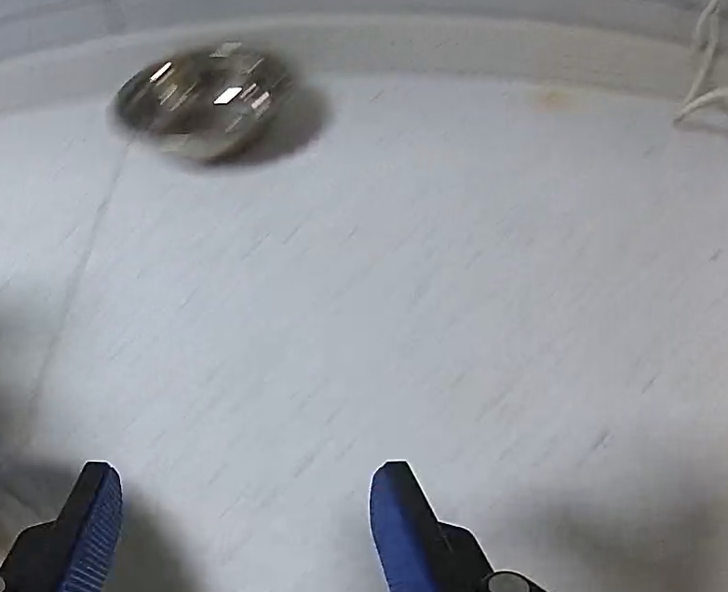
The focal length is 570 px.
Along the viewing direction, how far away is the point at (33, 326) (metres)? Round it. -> About 0.29 meters.
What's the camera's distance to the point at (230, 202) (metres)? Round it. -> I'd estimate 0.35 meters.
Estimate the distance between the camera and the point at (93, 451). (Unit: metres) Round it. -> Around 0.25 meters.
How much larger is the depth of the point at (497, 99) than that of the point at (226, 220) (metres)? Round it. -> Depth difference is 0.09 meters.
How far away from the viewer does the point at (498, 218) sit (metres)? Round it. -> Around 0.35 meters.
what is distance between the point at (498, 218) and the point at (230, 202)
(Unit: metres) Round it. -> About 0.17 meters, straight-line.
